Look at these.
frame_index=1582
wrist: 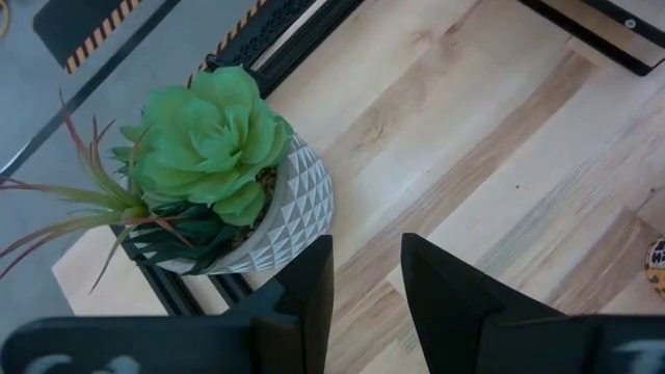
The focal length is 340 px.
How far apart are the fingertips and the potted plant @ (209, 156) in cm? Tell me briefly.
My estimate: 12.7 centimetres.
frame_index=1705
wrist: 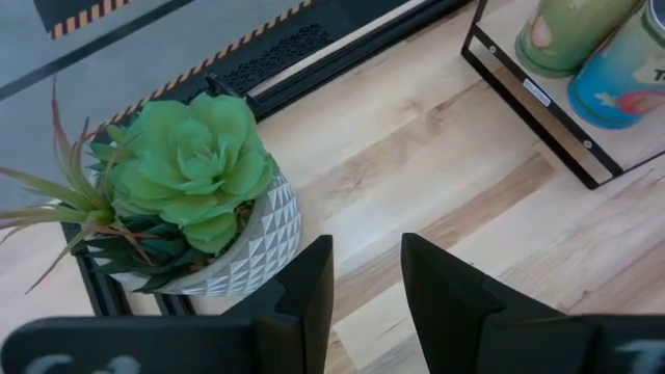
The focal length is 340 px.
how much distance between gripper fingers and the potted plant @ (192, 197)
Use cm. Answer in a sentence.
The gap is 12.6 centimetres.
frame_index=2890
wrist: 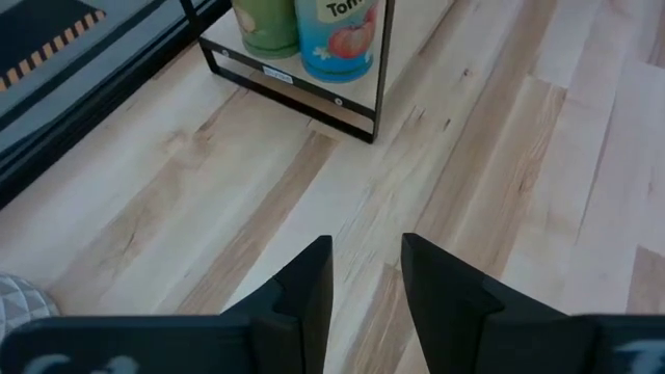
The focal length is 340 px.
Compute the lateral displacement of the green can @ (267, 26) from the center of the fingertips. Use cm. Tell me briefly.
7.0 centimetres left to line up with the green can @ (267, 26).
